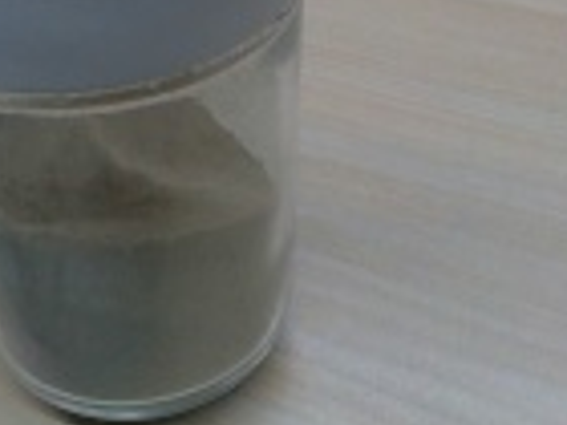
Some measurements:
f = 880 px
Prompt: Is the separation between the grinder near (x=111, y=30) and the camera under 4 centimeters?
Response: No.

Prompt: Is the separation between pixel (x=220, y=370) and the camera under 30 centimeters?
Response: Yes.

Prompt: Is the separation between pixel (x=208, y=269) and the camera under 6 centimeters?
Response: No.

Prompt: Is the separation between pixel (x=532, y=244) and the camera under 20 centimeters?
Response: Yes.

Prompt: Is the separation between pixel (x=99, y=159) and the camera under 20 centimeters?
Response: Yes.

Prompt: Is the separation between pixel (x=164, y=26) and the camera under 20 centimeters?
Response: Yes.

